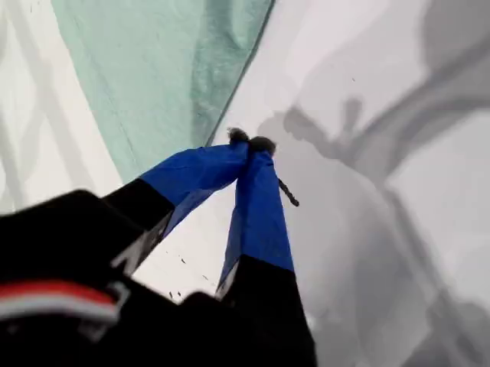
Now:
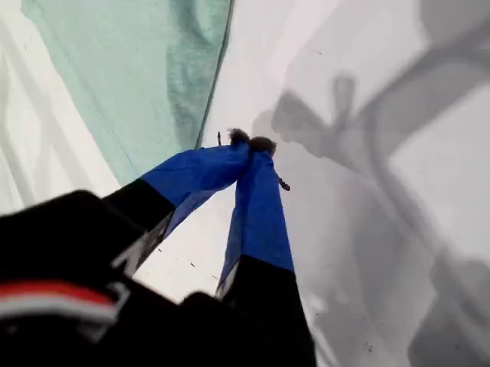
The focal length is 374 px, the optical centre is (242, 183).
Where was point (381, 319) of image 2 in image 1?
[372, 344]
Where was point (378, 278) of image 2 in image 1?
[375, 305]
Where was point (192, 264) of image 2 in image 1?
[183, 261]
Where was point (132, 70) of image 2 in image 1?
[149, 57]
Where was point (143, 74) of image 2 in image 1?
[161, 63]
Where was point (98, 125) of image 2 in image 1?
[101, 104]
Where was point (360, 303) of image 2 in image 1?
[354, 325]
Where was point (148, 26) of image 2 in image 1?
[175, 16]
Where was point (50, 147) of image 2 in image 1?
[43, 116]
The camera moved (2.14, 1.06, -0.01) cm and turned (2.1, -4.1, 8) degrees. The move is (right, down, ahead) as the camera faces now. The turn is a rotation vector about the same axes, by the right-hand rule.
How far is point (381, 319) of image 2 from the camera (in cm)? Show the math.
Same point in image 1: (372, 344)
Lens distortion: small
Without the rotation = (372, 344) rotated by (-2.1, 4.1, -8) degrees = (429, 343)
Disparity in x = 429 − 381 = 48 px
Pixels from centre = 429 − 242 = 187 px
Depth = (focal length × move right − pixels from centre × move ahead) / disparity = (374 × 2.14 − 187 × (-0.01)) / 48 = (800.36 − (-1.87)) / 48 = 802.23 / 48 = 16.7 cm
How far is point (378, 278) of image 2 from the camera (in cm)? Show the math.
Same point in image 1: (375, 305)
Lens distortion: small
Without the rotation = (375, 305) rotated by (-2.1, 4.1, -8) degrees = (425, 302)
Disparity in x = 425 − 378 = 47 px
Pixels from centre = 425 − 242 = 183 px
Depth = (focal length × move right − pixels from centre × move ahead) / disparity = (374 × 2.14 − 183 × (-0.01)) / 47 = (800.36 − (-1.83)) / 47 = 802.19 / 47 = 17.1 cm
